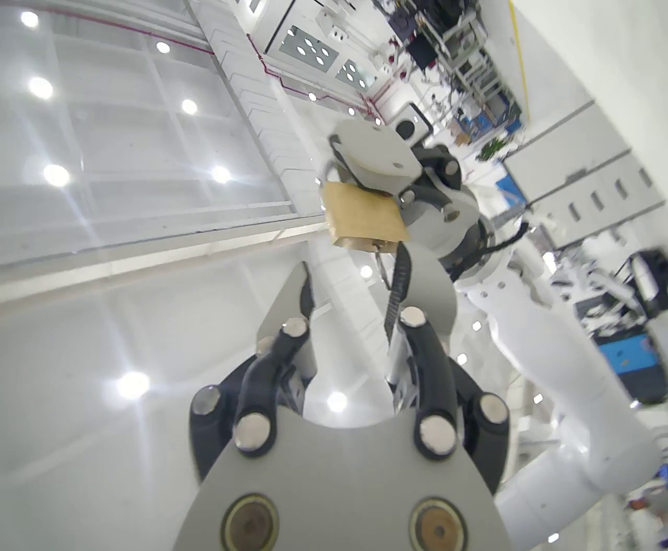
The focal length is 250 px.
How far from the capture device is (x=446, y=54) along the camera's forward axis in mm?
3805

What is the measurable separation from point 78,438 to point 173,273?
1.763 meters

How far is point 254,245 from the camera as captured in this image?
365.6cm

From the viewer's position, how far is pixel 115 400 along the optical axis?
2193 millimetres

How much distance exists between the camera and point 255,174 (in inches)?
166.09

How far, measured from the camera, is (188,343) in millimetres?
2779

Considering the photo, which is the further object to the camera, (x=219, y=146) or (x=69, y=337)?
(x=219, y=146)

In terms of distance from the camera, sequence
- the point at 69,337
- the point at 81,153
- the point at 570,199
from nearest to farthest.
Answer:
the point at 570,199, the point at 69,337, the point at 81,153

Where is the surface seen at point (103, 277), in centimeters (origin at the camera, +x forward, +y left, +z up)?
(242.7, 237.4, -15.5)

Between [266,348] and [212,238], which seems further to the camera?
[212,238]

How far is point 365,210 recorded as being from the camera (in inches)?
4.83

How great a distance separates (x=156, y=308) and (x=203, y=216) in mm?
1390

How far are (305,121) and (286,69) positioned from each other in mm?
1448

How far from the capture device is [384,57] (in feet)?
17.018

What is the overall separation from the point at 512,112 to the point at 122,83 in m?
6.534

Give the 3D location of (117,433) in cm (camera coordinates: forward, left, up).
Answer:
(207.3, 197.3, -156.2)

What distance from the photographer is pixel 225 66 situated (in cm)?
431.0
